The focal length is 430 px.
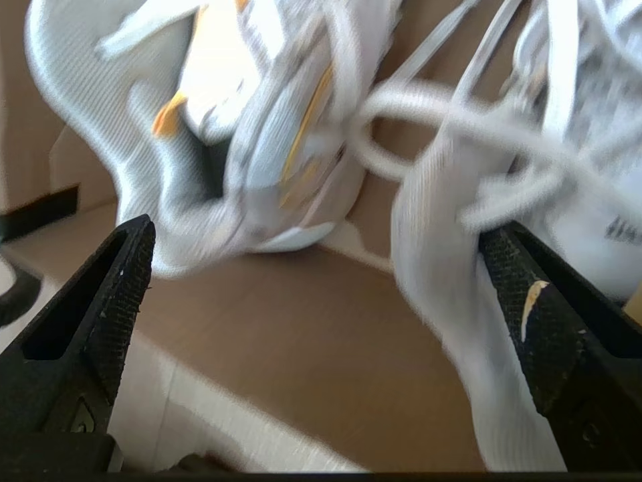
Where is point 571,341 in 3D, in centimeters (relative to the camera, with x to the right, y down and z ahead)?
(4.4, 1.8, 8.0)

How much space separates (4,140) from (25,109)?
0.62 inches

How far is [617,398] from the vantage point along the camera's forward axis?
7.0 centimetres

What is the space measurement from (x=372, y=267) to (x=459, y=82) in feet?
0.318

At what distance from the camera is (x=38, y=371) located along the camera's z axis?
64mm

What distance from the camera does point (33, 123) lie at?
17.5 cm

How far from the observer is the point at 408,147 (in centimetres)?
20.1

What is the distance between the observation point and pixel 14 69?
0.160 meters

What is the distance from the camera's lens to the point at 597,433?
0.075m

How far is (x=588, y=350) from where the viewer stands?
7.6cm

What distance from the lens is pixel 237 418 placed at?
1.166ft

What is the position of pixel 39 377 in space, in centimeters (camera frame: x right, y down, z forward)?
(-4.4, 2.1, 6.3)

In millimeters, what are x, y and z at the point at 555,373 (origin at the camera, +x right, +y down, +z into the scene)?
(44, 25, 85)

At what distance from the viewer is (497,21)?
170 mm

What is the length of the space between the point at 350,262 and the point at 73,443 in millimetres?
184
